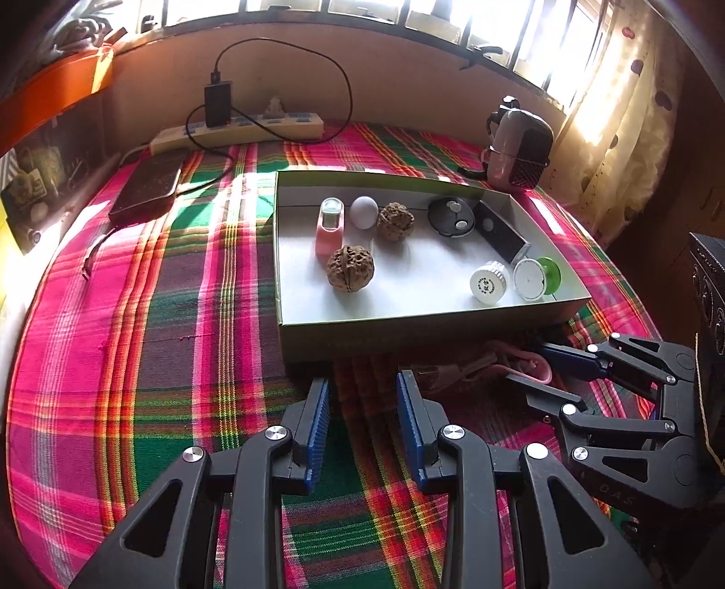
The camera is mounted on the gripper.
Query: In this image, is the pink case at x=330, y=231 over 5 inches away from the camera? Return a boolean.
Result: true
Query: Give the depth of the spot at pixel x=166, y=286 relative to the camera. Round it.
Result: Somewhere near 6 inches.
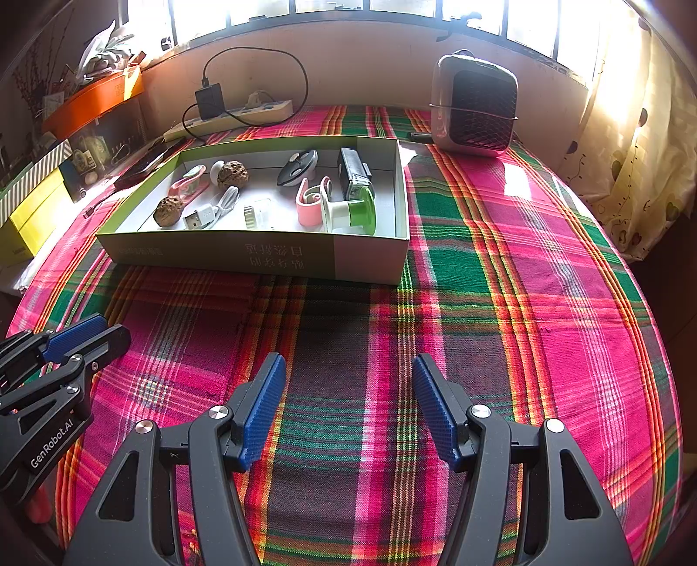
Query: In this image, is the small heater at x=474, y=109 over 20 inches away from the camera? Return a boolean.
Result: false
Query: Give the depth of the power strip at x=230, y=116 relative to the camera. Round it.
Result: Somewhere near 14 inches.
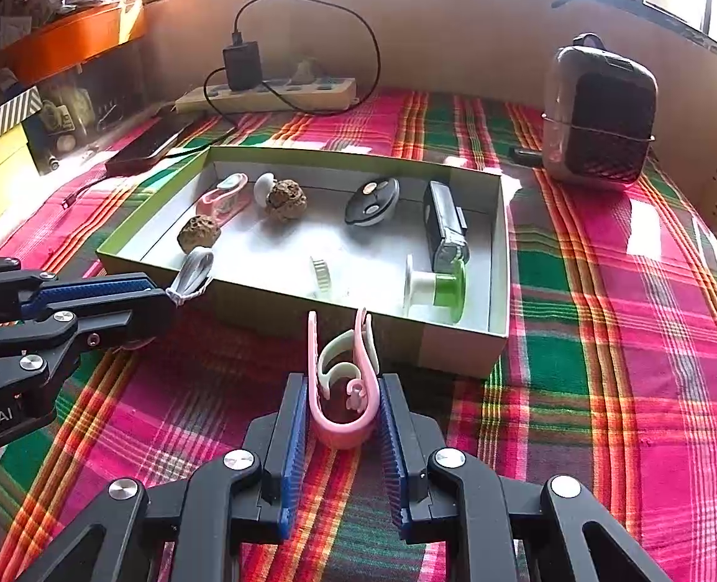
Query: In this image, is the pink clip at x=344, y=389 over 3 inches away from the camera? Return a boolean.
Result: true
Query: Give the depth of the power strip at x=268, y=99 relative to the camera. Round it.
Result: Somewhere near 18 inches.
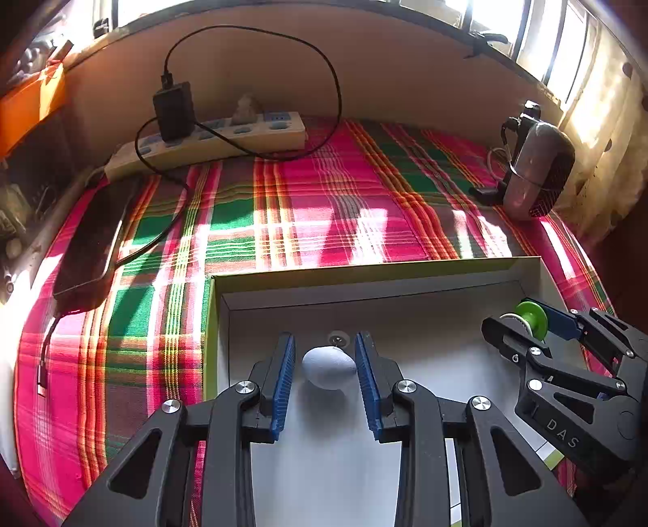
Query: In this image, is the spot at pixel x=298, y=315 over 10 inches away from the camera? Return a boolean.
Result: false
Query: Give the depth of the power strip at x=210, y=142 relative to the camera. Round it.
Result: Somewhere near 9 inches.
